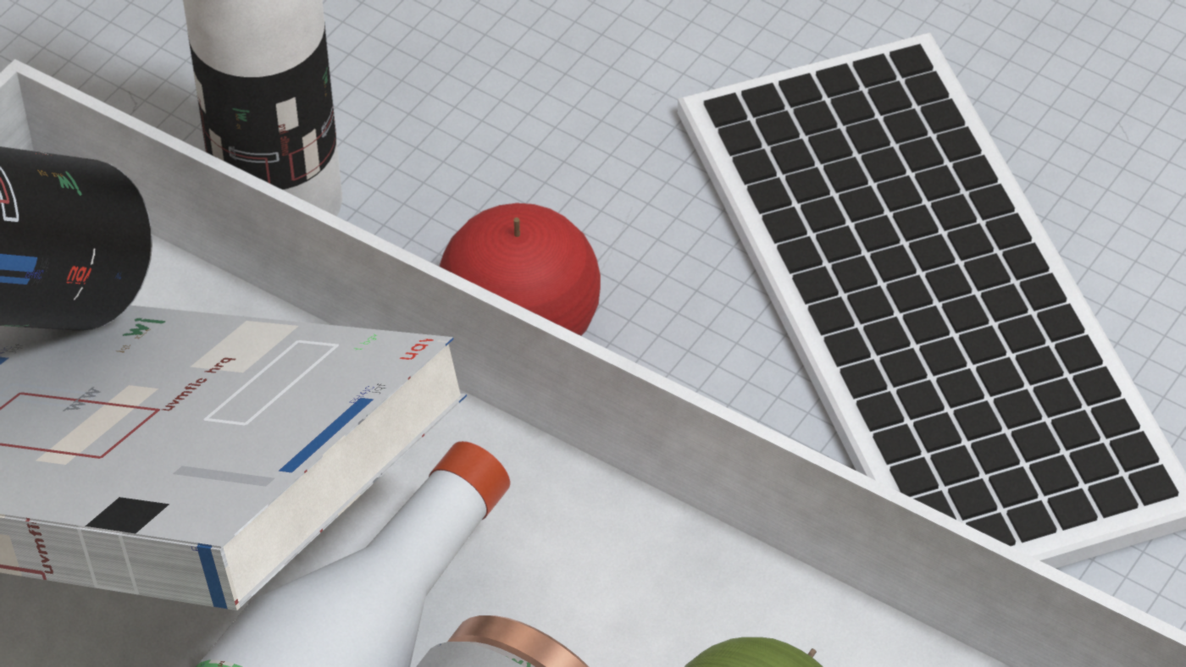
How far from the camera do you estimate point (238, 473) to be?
48.11 inches

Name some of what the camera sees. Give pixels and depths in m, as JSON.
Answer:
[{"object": "keyboard", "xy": [935, 303], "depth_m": 1.428}]

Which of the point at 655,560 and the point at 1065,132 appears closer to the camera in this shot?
the point at 655,560

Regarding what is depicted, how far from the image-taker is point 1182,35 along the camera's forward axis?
1.551m

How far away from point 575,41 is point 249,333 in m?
0.294

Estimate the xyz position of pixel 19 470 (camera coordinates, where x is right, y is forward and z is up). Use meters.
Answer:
(-0.227, 1.260, -0.054)

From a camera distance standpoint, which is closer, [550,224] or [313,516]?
[313,516]

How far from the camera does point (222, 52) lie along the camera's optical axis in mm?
1371

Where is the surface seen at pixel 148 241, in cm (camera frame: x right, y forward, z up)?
(-18.8, 134.7, 3.9)

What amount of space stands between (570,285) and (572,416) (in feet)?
0.188

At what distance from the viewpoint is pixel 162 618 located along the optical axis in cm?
133.8

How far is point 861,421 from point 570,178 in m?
0.201

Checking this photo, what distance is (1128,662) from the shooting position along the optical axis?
127.0 centimetres

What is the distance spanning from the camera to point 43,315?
4.321 feet

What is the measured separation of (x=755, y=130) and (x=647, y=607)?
0.867 feet

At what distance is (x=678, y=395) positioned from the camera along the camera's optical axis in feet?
4.328

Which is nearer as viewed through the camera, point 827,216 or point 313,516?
point 313,516

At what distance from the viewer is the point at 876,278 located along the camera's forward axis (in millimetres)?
1433
